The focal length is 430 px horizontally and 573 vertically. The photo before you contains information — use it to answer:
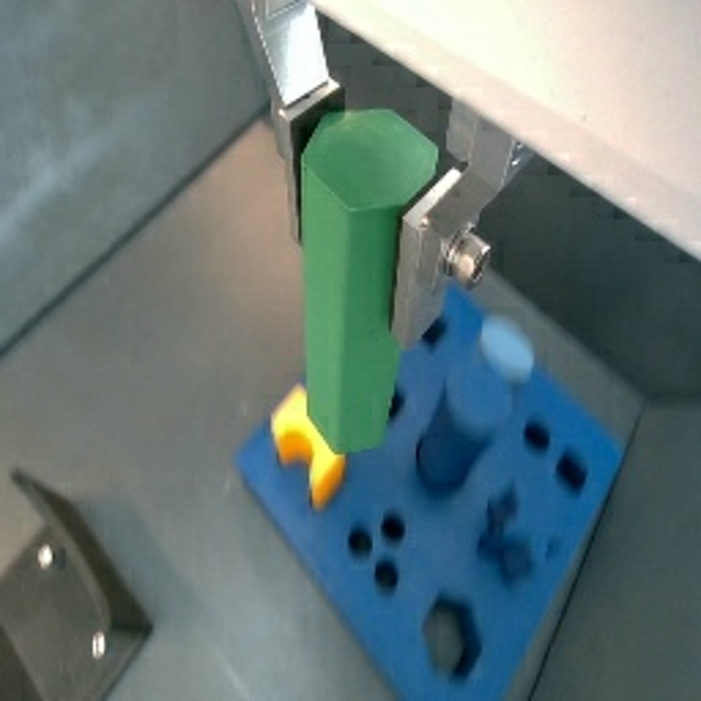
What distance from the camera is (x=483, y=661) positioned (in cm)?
29.6

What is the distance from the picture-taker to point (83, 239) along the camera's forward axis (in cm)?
45.7

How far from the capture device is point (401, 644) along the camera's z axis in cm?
29.8

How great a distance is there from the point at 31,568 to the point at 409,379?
338 mm

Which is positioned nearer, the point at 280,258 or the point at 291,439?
the point at 291,439

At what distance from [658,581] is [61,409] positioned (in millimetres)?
525

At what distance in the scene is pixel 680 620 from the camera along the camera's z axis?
296 mm

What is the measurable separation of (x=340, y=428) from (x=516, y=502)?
16.9 centimetres

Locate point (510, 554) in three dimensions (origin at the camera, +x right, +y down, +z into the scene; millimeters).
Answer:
(116, 106, 293)

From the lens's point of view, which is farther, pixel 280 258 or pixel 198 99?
pixel 198 99

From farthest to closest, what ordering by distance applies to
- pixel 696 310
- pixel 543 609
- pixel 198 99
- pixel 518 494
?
1. pixel 198 99
2. pixel 696 310
3. pixel 543 609
4. pixel 518 494

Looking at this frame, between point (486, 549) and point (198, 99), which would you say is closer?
point (486, 549)

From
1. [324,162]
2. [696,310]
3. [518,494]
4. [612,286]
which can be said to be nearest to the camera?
[324,162]

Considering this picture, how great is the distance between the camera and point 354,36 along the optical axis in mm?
458

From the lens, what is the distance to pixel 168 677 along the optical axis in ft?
1.089

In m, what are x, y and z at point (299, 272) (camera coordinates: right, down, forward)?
(-0.047, -0.064, 0.470)

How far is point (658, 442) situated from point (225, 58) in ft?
1.854

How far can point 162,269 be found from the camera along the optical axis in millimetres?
469

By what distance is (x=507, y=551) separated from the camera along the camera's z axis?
29.5 centimetres

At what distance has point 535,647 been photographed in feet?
1.118

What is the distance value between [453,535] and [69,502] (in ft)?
1.079

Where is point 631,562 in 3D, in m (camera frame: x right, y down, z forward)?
(0.230, 0.127, 0.337)

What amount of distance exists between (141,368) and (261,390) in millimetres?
124
